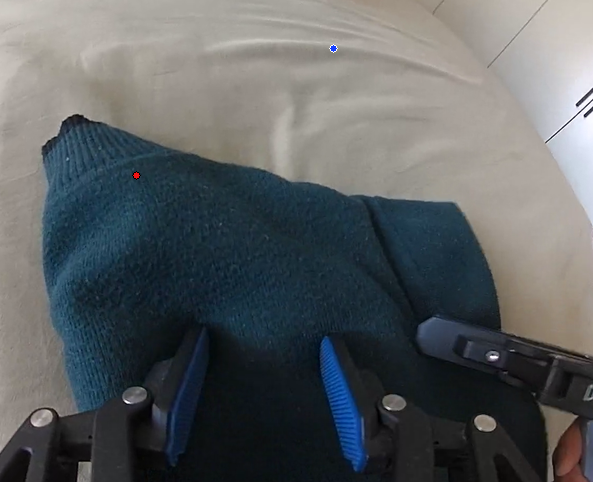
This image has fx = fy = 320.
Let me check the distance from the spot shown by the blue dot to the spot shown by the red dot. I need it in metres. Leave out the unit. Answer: 0.280
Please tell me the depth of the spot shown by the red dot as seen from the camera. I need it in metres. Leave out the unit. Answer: 0.114
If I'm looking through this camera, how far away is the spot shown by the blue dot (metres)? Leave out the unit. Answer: 0.302
